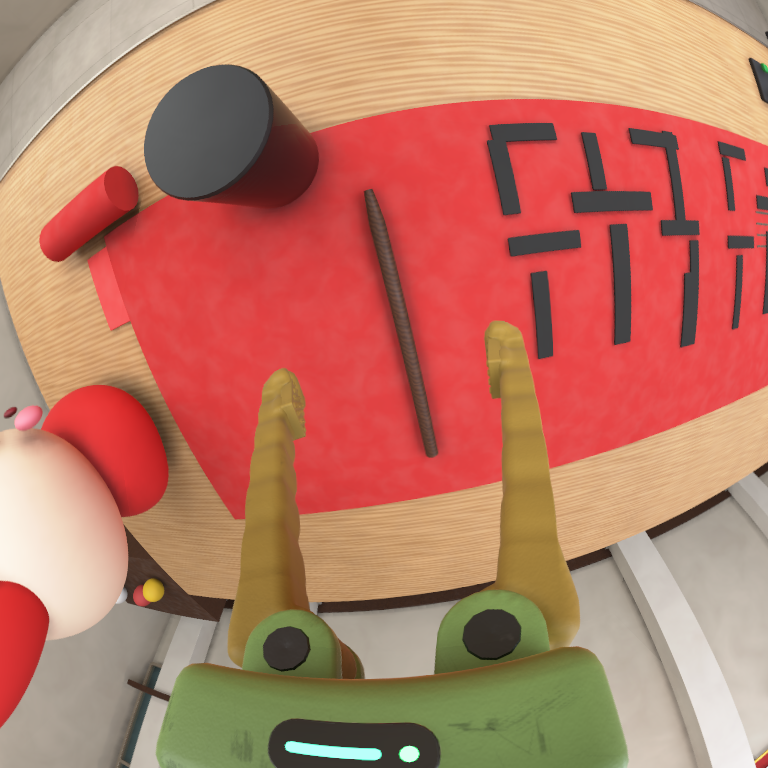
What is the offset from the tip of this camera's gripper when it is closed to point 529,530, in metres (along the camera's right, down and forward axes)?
(0.026, 0.039, -0.114)

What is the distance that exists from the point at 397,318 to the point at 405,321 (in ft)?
0.04

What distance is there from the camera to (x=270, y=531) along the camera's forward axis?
0.249ft

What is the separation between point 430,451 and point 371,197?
433 mm

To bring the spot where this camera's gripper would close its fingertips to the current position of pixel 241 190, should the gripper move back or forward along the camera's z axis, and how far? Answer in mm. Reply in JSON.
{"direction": "forward", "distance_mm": 99}

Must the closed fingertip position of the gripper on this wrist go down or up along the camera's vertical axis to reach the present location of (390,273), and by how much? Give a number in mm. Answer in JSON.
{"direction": "up", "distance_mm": 148}

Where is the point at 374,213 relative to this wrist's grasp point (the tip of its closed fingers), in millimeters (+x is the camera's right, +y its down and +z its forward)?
(-17, -228, 257)

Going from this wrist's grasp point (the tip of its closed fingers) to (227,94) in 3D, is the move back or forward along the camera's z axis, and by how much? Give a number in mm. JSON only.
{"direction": "forward", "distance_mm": 29}

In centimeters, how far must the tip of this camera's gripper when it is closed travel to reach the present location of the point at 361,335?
36.7

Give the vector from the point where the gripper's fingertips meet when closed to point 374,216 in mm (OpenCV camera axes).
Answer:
(-17, -223, 258)

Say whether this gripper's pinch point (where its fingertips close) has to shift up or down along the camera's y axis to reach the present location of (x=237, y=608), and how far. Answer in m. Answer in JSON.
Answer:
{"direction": "down", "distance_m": 0.057}

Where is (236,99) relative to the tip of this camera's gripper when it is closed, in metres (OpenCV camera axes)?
(-0.135, -0.243, 0.032)

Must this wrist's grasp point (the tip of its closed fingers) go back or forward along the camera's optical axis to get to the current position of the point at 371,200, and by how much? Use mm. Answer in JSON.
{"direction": "forward", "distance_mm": 251}

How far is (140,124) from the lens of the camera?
0.36 meters

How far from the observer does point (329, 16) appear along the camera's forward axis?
300 mm

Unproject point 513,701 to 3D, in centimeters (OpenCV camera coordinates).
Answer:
(1.4, 3.3, 2.2)

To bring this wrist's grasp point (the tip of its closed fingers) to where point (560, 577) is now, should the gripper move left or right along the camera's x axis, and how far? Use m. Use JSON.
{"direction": "right", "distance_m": 0.028}

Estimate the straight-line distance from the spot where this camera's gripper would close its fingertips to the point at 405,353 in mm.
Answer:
351

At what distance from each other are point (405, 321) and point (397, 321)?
0.039 feet

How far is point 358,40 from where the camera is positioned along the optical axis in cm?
32.5
